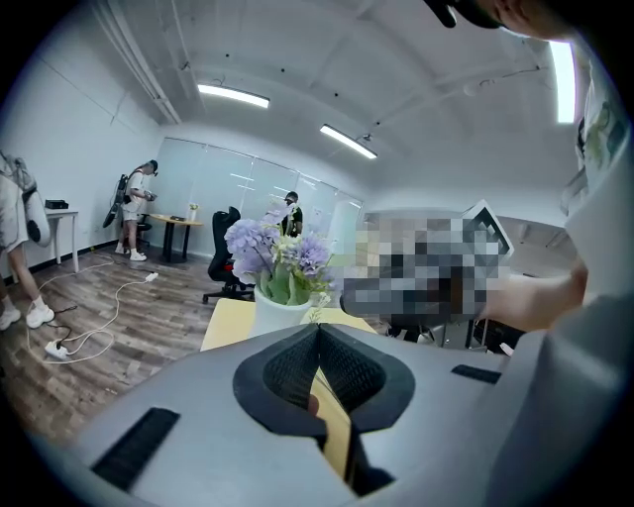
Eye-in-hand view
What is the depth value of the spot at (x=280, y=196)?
3611 mm
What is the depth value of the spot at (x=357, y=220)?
4742 mm
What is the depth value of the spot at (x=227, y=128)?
2679 mm
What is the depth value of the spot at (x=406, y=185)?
3472 mm
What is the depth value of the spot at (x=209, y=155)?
2675 mm
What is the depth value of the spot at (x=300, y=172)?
3690 mm
